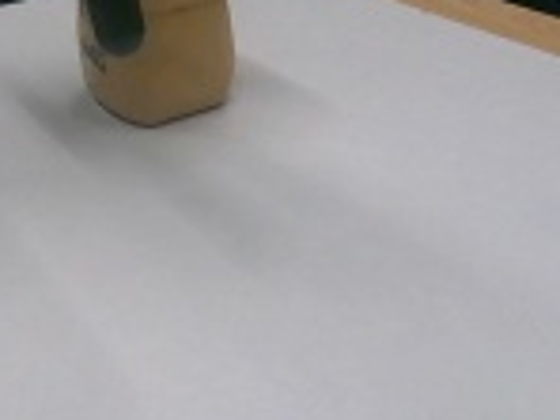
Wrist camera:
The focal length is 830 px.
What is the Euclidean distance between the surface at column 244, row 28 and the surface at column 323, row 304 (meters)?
0.277 metres
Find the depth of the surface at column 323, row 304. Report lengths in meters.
0.278 metres
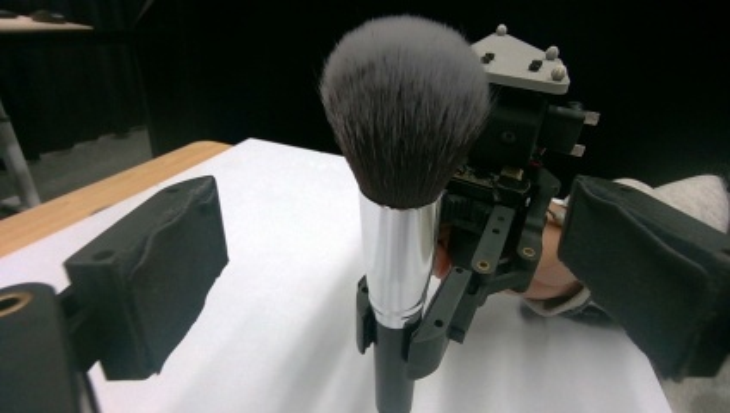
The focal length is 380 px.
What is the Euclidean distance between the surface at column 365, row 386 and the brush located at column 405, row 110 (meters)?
0.213 metres
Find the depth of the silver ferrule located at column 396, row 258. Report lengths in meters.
0.094 metres
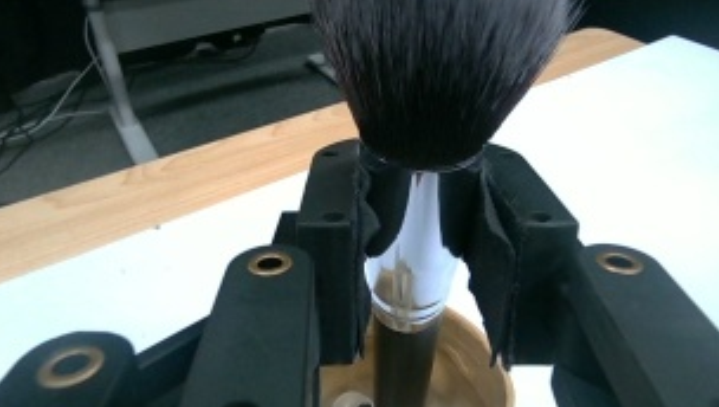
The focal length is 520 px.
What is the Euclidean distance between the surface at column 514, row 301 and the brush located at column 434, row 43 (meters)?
0.043 metres
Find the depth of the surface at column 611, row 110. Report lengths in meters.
0.449 metres
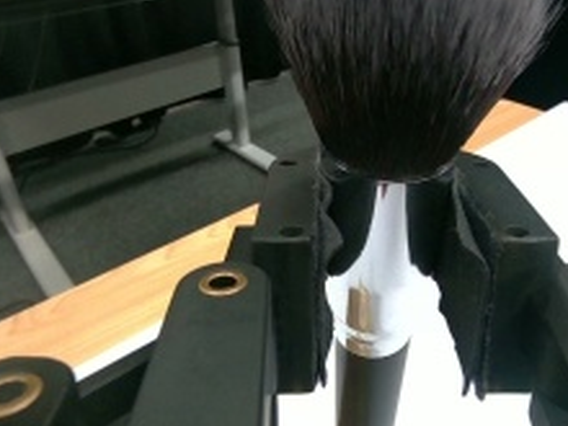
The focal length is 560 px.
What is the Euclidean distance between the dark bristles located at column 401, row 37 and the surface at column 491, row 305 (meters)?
0.041 metres
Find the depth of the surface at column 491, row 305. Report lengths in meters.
0.081 metres
